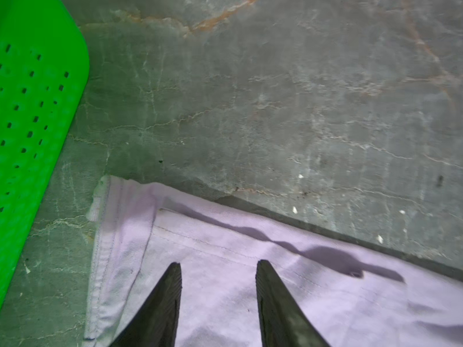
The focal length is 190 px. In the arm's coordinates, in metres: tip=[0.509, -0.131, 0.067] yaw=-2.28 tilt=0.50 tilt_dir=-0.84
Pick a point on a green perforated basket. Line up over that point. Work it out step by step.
Green perforated basket: pixel (16, 55)
Spot straight below the gripper: (213, 242)
Error right in the picture ≈ -0.078 m
Error up in the picture ≈ 0.090 m
Picture right, in the arm's axes = (cos(yaw), sin(yaw)) = (cos(-2.28), sin(-2.28)) = (-0.651, -0.759)
Picture up, in the arm's axes = (-sin(yaw), cos(yaw)) = (0.759, -0.651)
Move = error right * picture right + error up * picture up = -0.078 * (-0.651, -0.759) + 0.090 * (0.759, -0.651) = (0.119, 0.001) m
New position = tip + move = (0.509, -0.131) + (0.119, 0.001) = (0.628, -0.130) m
Length of the move = sqrt(0.119^2 + 0.001^2) = 0.119 m
Lined up to begin with (within 0.02 m)? 0.119 >= 0.02, so no
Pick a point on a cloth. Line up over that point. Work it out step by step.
Cloth: pixel (369, 299)
Spot straight below the gripper: (213, 242)
Error right in the picture ≈ 0.121 m
Error up in the picture ≈ -0.046 m
Picture right, in the arm's axes = (cos(yaw), sin(yaw)) = (cos(-2.28), sin(-2.28)) = (-0.651, -0.759)
Picture up, in the arm's axes = (-sin(yaw), cos(yaw)) = (0.759, -0.651)
Move = error right * picture right + error up * picture up = 0.121 * (-0.651, -0.759) + (-0.046) * (0.759, -0.651) = (-0.114, -0.062) m
New position = tip + move = (0.509, -0.131) + (-0.114, -0.062) = (0.395, -0.193) m
Length of the move = sqrt((-0.114)^2 + (-0.062)^2) = 0.130 m
Lined up to begin with (within 0.02 m)? 0.130 >= 0.02, so no
